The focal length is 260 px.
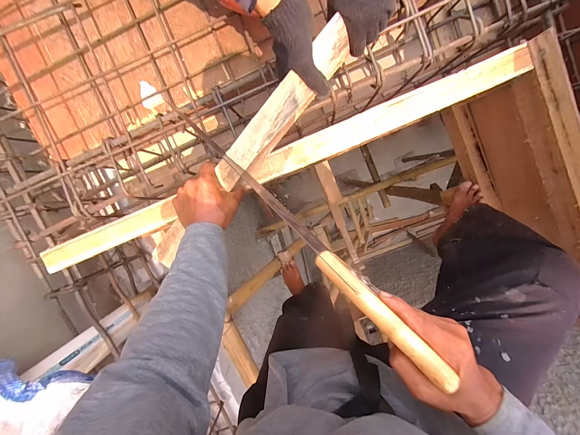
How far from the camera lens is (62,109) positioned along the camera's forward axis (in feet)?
2.071

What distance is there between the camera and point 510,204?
677mm

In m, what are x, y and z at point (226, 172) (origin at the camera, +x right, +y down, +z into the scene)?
(-0.104, -0.073, 0.420)

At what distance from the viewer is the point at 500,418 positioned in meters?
0.260

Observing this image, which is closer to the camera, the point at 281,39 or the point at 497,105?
the point at 281,39

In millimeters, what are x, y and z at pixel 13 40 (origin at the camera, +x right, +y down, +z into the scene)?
(-649, -415, 609)

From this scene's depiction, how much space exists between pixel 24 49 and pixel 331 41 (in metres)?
0.726

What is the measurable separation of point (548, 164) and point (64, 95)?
3.442 ft

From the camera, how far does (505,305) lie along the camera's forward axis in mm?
367

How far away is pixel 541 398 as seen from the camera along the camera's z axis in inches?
55.74

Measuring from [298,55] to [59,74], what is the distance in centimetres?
61.5

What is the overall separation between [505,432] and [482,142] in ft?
2.179

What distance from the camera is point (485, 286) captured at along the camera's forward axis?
399mm

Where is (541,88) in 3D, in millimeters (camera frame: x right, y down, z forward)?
(434, -223, 434)

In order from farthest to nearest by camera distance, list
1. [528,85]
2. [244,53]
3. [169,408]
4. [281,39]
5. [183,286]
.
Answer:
1. [244,53]
2. [528,85]
3. [281,39]
4. [183,286]
5. [169,408]

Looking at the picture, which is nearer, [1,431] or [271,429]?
[271,429]

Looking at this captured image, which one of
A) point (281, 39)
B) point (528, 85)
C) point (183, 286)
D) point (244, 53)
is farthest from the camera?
point (244, 53)

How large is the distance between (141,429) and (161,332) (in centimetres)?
9.7

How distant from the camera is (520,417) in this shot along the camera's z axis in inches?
10.20

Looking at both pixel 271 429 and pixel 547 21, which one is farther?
pixel 547 21

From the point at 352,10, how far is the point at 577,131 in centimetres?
44.2

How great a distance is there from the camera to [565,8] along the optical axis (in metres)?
0.530

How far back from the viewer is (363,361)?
0.382 m
